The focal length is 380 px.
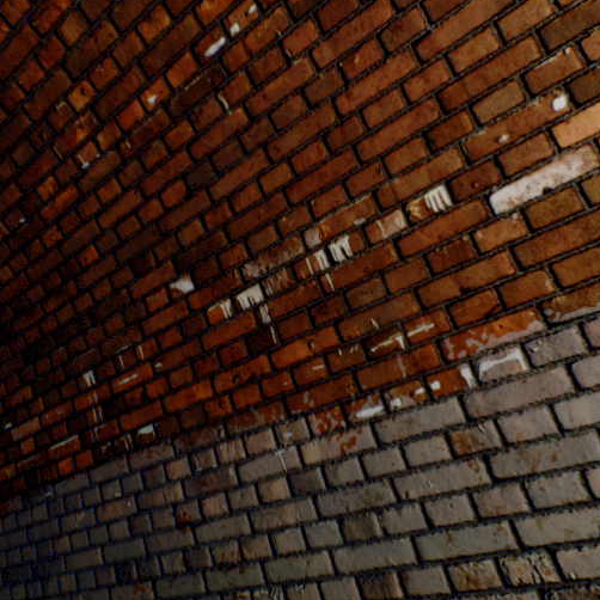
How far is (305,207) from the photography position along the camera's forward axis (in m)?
1.45

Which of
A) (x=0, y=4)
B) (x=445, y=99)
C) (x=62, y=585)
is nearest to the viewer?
(x=445, y=99)

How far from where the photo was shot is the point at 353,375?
135cm

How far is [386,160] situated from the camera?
1.30 meters

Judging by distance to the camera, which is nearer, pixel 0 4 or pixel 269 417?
pixel 269 417

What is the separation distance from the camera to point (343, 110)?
135 centimetres

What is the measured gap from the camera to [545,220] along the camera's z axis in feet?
3.53

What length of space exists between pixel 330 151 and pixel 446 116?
1.34 ft

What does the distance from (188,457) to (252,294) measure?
78cm

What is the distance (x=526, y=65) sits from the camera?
3.60 ft

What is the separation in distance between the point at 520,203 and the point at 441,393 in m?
0.63

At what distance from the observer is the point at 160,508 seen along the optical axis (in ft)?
5.82

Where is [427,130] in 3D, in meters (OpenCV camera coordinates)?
(0.42, -0.56, 1.24)

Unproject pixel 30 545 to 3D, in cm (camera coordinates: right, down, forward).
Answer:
(-149, 136, 224)

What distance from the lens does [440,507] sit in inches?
46.5

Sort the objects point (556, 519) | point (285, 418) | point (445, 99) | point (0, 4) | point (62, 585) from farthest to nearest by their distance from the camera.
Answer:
point (62, 585), point (0, 4), point (285, 418), point (445, 99), point (556, 519)

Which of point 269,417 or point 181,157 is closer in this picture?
point 269,417

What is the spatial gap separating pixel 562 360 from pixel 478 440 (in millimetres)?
340

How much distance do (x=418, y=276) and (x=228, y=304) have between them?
80cm

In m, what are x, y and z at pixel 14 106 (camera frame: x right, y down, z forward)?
(-1.29, -0.88, 1.83)

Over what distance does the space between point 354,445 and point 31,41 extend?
82.1 inches

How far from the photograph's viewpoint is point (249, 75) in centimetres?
147

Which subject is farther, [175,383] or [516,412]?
[175,383]
